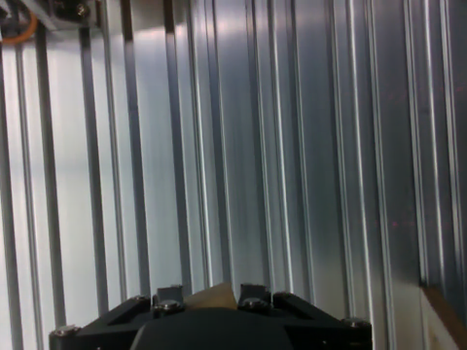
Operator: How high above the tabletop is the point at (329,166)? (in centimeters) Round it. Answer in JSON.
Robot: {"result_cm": 0}
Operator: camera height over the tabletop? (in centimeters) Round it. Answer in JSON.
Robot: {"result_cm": 42}
